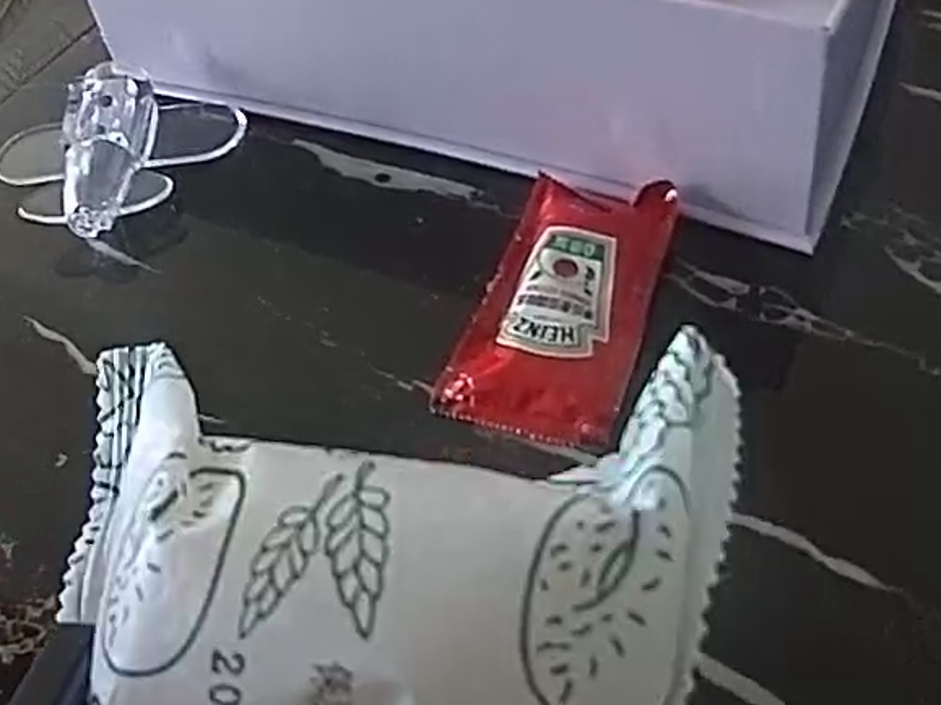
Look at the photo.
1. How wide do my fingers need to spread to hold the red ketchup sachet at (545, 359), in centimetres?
Just about 3.6 centimetres.
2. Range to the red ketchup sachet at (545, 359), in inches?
Depth: 8.0 inches.
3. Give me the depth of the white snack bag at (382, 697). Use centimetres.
The white snack bag at (382, 697) sits about 8.8 centimetres away.
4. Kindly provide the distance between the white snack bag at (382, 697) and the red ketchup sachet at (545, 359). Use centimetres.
About 12.5 centimetres.
